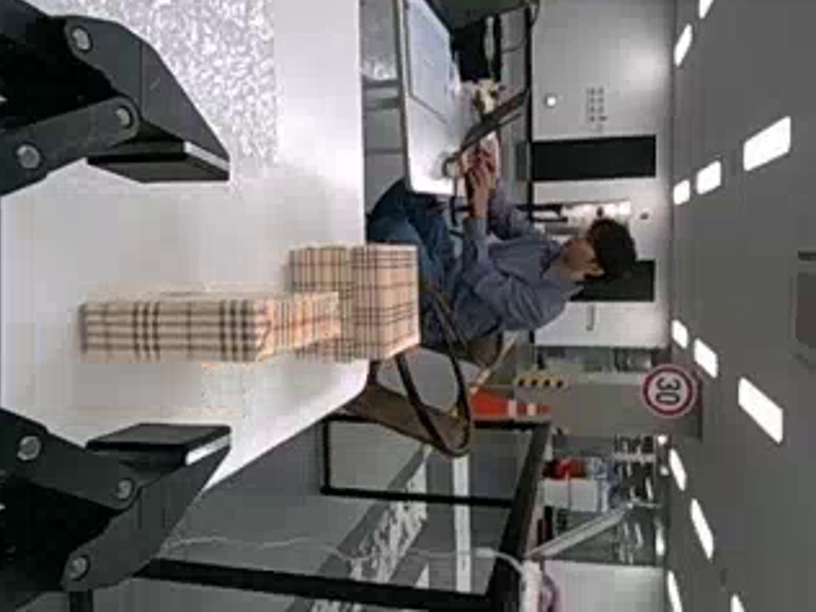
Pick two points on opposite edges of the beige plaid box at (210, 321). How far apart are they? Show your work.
Physical size ≈ 3.5 cm
Opposite edges: (210, 293), (210, 360)
Size in the image = 360 - 293 = 67 px
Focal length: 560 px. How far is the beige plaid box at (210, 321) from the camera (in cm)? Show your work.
Depth = focal length * physical size / size in the image = 560 * 3.5 / 67 = 29.3 cm
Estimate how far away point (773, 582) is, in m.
4.75
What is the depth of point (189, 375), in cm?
38.2
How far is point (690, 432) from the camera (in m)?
7.45
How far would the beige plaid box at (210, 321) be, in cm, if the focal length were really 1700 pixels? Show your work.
Depth = focal length * physical size / size in the image = 1700 * 3.5 / 67 = 88.8 cm
